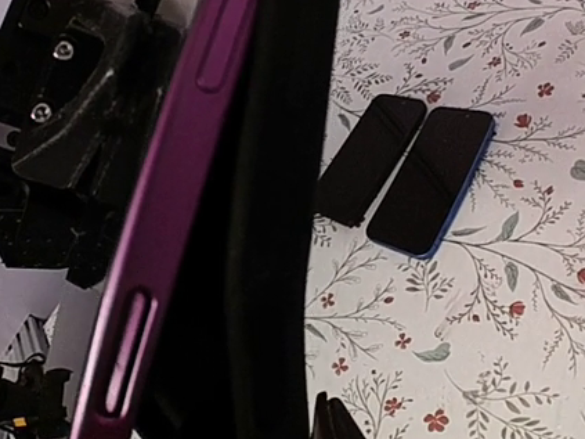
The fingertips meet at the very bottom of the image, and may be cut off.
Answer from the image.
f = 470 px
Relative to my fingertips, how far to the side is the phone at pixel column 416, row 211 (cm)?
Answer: right: 12.9 centimetres
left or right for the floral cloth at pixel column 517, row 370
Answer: right
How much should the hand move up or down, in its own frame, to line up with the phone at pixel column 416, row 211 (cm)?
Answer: down: 9.8 centimetres
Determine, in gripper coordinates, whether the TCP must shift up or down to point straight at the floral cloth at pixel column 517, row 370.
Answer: down
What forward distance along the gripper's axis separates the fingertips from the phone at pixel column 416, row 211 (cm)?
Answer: roughly 26.7 centimetres
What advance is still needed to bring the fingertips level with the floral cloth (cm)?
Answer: roughly 11.8 centimetres
